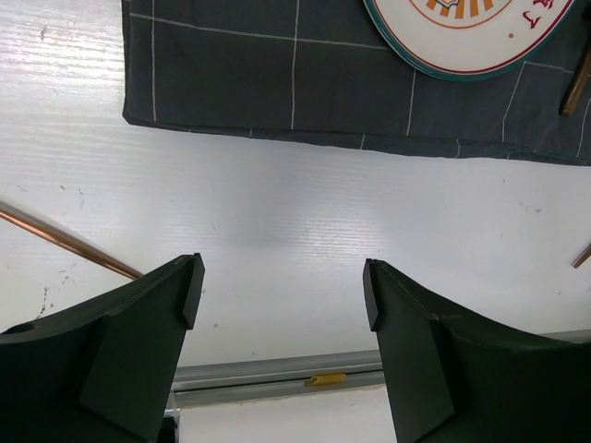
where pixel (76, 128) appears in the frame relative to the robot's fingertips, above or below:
Above.
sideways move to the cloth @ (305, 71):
0.5 inches to the right.
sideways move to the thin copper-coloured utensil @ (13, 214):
7.6 inches to the left.
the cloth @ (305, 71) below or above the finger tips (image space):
Above.
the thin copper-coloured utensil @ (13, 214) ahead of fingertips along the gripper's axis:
3.2 inches.
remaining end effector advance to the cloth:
6.7 inches.
